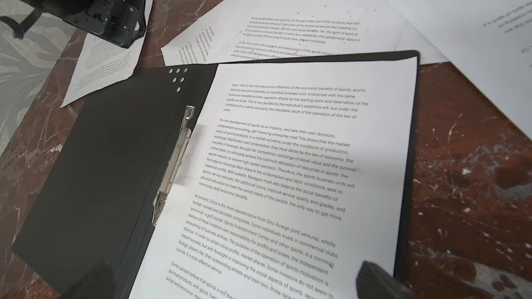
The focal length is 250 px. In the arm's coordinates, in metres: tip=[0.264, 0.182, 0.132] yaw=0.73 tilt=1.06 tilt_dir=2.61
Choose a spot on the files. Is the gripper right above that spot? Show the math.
Files: pixel (289, 158)
Going straight down, the gripper lands at: (305, 277)
Gap right in the picture ≈ 0.000 m
Gap up in the picture ≈ 0.091 m
Picture right, in the arm's axes = (cos(yaw), sin(yaw)) = (cos(0.73), sin(0.73)) = (0.745, 0.667)
Picture up, in the arm's axes = (-sin(yaw), cos(yaw)) = (-0.667, 0.745)
Move = gap right · picture right + gap up · picture up = 0.000 · (0.745, 0.667) + 0.091 · (-0.667, 0.745) = (-0.061, 0.068) m
Goal = tip + move = (0.264, 0.182) + (-0.061, 0.068) = (0.203, 0.250) m
Length of the move = √((-0.061)² + 0.068²) = 0.091 m
Lined up (within 0.02 m)? 0.091 ≥ 0.02, so no
